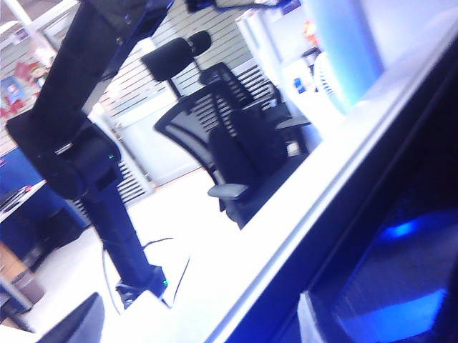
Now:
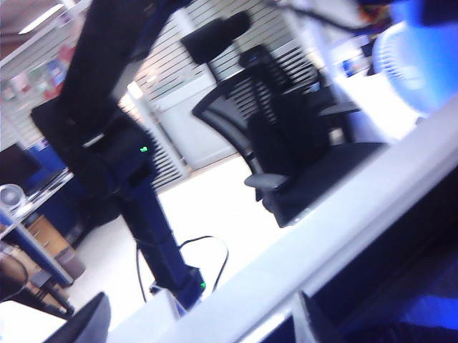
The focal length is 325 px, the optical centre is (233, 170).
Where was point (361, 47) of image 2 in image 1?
[309, 66]
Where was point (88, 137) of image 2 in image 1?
[60, 145]
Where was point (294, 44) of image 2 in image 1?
[253, 62]
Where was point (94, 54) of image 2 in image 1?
[67, 76]
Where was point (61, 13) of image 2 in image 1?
[17, 30]
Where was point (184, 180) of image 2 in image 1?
[148, 196]
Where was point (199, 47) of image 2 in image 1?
[159, 64]
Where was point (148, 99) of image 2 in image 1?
[109, 116]
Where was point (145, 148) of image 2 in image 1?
[111, 155]
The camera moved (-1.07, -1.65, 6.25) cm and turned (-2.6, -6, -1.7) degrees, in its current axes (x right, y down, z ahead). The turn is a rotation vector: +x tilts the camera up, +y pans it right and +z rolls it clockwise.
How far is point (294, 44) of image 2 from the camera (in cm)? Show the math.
Same point in image 1: (253, 62)
Lens distortion: small
Without the rotation = (253, 62) rotated by (2.6, 6, 1.7) degrees = (292, 45)
Shift in x = 292 - 294 = -2 px, too small to triangulate
Depth by eye ≈ 242.0 cm
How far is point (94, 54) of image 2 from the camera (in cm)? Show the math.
Same point in image 1: (67, 76)
Lens distortion: small
Without the rotation = (67, 76) rotated by (2.6, 6, 1.7) degrees = (109, 60)
Shift in x = 109 - 94 = 15 px
Pixels from centre = 109 - 233 = -124 px
Depth = (focal length × move right - pixels from centre × move ahead) / shift = (325 × (-1.07) - (-124) × 6.25) / 15 = (-347.75 - (-775)) / 15 = 427.25 / 15 = 28.5 cm
